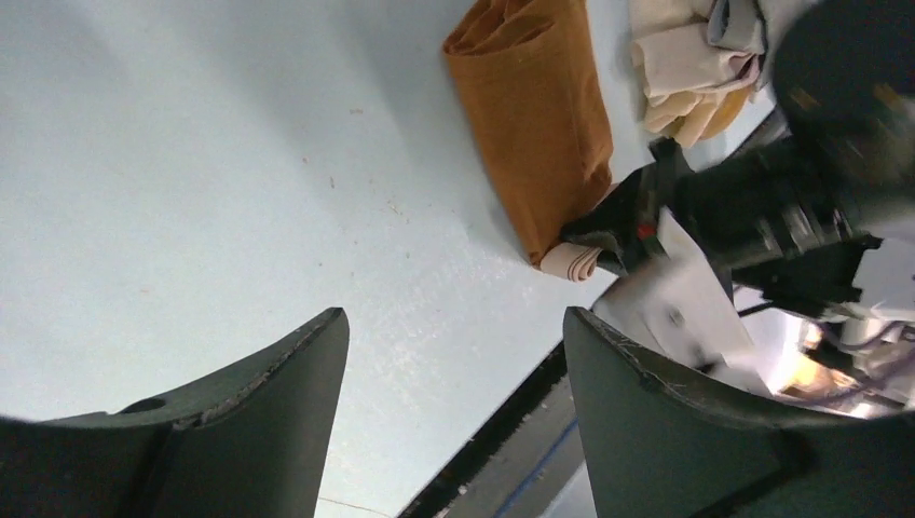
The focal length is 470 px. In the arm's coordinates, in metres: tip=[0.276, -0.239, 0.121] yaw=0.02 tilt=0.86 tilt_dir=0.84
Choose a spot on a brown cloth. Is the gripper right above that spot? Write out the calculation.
Brown cloth: pixel (519, 54)
Spot straight below the gripper: (317, 249)
Gap right in the picture ≈ 0.110 m
Gap up in the picture ≈ 0.096 m
Picture right, in the arm's axes = (cos(yaw), sin(yaw)) = (cos(0.02), sin(0.02)) = (1.000, 0.020)
Picture up, in the arm's axes = (-sin(yaw), cos(yaw)) = (-0.020, 1.000)
Move = gap right × picture right + gap up × picture up = 0.110 × (1.000, 0.020) + 0.096 × (-0.020, 1.000) = (0.108, 0.098) m
New position = tip + move = (0.276, -0.239) + (0.108, 0.098) = (0.384, -0.141) m
Distance to move = √(0.108² + 0.098²) = 0.146 m
Lined up (within 0.02 m)? 0.146 ≥ 0.02, so no
